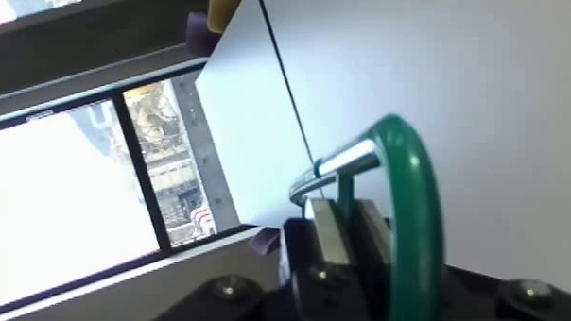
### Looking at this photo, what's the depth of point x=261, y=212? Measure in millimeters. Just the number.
2604

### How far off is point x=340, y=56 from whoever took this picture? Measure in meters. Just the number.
1.359

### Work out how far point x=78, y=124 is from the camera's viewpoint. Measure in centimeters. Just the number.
350.4

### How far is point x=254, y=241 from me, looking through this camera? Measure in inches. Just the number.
111.6

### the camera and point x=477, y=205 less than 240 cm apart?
Yes.

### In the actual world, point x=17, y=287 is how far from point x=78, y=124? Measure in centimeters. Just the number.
96.6

